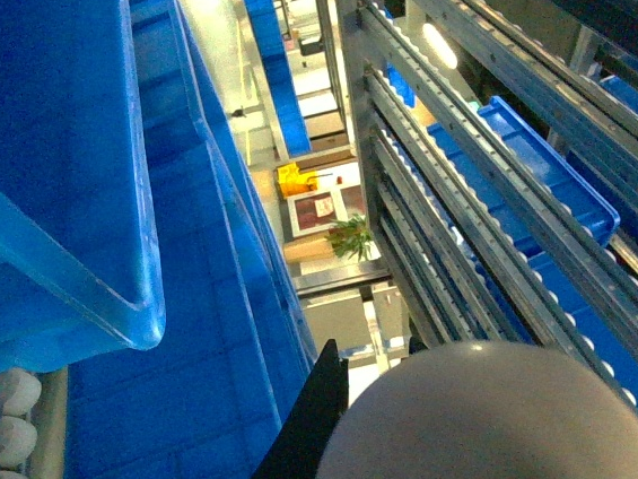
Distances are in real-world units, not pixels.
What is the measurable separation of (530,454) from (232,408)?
0.969 feet

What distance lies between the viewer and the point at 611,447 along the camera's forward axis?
6.6cm

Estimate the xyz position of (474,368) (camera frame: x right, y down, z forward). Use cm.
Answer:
(2.8, 2.3, 7.9)

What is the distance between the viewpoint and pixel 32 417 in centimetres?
31.7

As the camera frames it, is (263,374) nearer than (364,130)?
Yes

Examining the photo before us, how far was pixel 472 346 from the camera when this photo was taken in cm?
8.5

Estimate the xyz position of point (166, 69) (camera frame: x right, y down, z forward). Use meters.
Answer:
(-0.207, -0.233, 0.619)

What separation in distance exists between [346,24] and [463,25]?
0.493 meters

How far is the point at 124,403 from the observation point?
0.341 meters

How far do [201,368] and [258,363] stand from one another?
46 mm

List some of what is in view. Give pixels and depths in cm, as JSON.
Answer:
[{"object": "rounded beige handle", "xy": [496, 428], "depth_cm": 7.0}]

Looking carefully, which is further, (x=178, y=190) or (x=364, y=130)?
(x=364, y=130)

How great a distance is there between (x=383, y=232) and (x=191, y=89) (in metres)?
1.080

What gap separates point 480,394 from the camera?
75 millimetres

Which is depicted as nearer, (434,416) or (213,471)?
(434,416)

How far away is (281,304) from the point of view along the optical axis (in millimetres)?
770

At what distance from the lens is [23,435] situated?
11.76 inches

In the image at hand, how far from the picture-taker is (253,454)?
309mm
